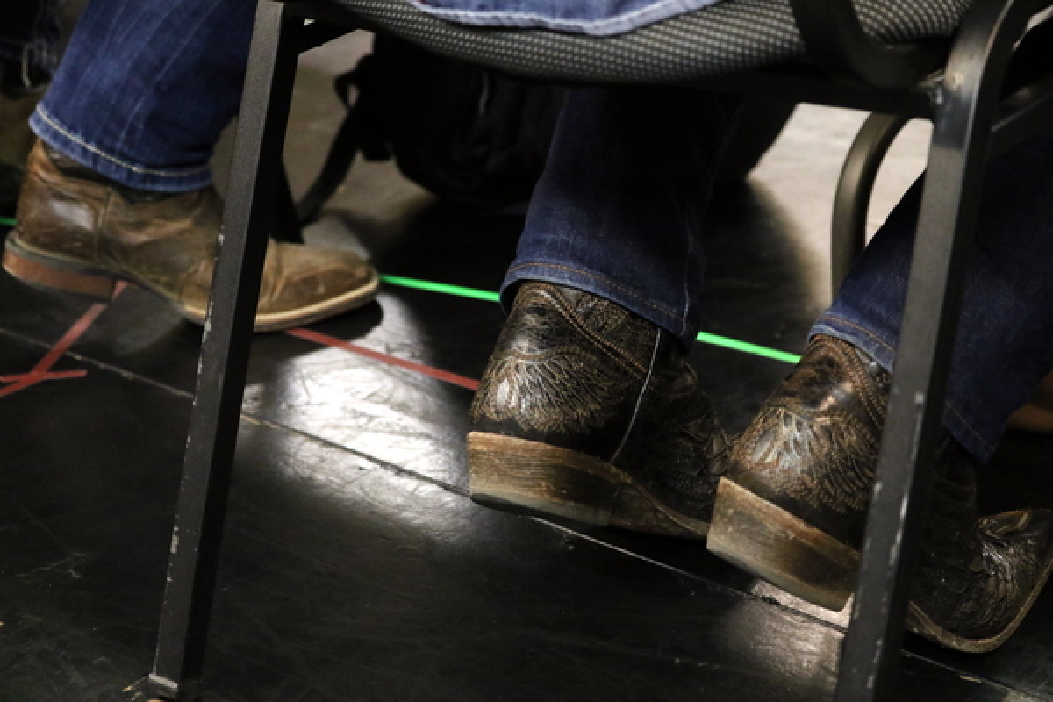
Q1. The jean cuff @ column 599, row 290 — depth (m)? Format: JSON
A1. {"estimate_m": 1.324}

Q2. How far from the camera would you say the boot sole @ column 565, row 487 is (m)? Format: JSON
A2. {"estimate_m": 1.306}

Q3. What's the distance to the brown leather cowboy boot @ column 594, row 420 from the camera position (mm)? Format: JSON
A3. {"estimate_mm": 1321}

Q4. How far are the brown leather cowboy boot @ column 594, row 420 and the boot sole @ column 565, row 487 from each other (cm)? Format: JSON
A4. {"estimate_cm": 5.2}

